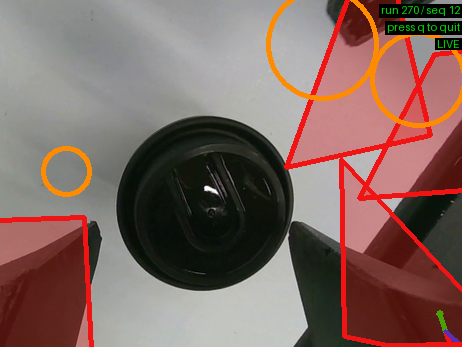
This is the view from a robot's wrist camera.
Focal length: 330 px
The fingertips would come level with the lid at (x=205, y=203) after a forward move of 0.9 cm.
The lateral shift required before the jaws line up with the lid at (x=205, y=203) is 0.6 cm right.
